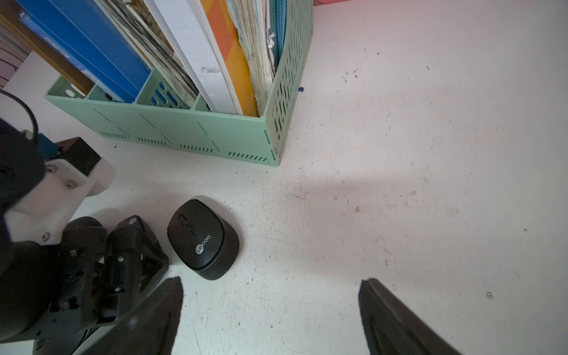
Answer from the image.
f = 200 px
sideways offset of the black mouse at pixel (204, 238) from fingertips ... left 3.1 inches
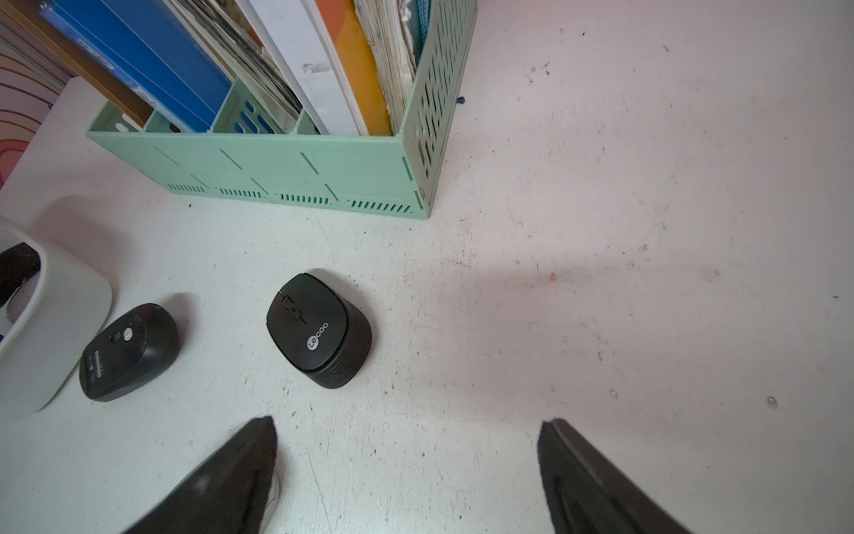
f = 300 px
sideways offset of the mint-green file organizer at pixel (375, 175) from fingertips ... left 1.2 inches
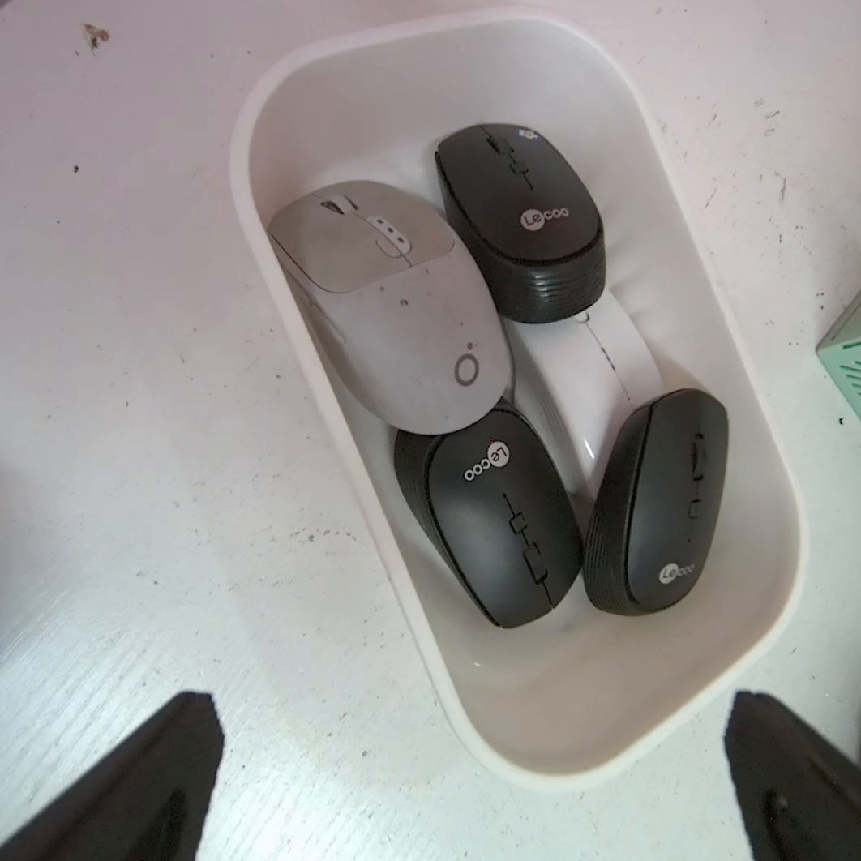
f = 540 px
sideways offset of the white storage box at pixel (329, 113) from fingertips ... left 2.1 inches
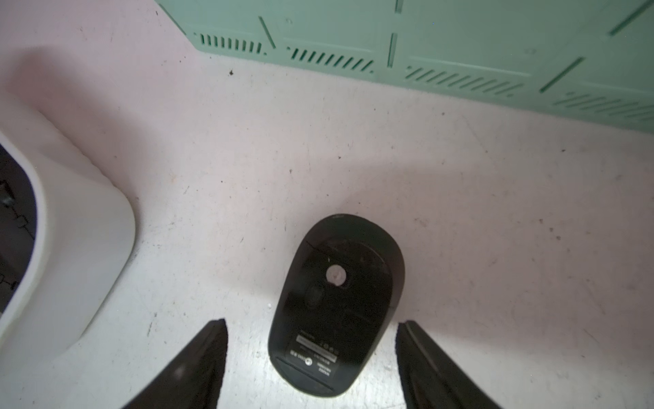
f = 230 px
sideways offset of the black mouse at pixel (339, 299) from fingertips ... right 0.5 inches
